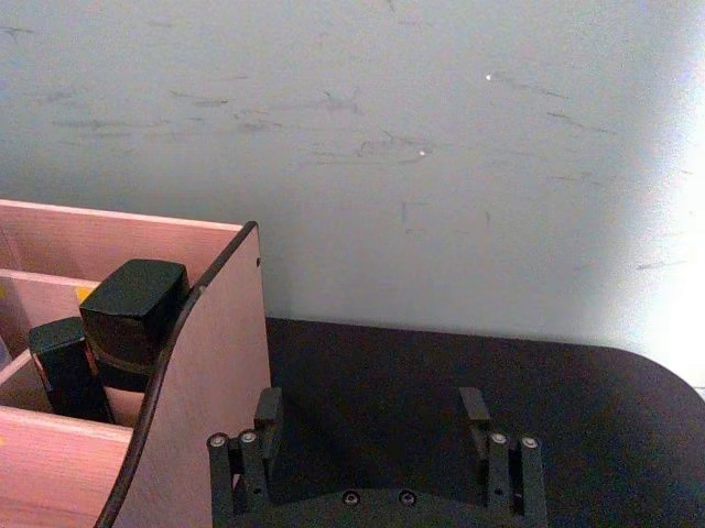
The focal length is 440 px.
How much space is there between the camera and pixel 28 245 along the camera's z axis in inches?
10.52

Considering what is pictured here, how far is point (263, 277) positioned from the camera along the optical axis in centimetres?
37.4

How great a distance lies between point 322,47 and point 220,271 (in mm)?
170

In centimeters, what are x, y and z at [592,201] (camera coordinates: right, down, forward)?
(17.8, -4.6, 31.6)

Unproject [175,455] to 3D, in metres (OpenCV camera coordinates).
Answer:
(-0.070, 0.077, 0.173)

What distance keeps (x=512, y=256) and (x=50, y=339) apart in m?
0.305

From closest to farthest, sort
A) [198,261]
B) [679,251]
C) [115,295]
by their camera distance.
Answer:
[115,295] → [198,261] → [679,251]

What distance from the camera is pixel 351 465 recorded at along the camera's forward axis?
0.263m

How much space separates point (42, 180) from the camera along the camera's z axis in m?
0.347

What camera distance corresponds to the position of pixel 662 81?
274 millimetres

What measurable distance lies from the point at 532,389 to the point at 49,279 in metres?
0.318

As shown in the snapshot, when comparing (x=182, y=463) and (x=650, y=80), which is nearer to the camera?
(x=182, y=463)

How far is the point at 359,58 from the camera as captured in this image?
28.1 centimetres

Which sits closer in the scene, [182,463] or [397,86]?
[182,463]

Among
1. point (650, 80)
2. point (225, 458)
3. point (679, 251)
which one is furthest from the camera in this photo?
point (679, 251)

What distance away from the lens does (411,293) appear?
1.209ft

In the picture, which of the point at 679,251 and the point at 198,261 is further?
the point at 679,251

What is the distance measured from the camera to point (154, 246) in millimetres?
251

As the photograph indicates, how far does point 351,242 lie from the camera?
0.349 metres

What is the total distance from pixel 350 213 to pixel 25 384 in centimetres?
22.5

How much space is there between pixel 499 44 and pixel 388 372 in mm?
239

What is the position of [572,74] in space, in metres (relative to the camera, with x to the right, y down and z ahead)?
(0.143, -0.122, 0.276)

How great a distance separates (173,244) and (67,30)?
0.173 m
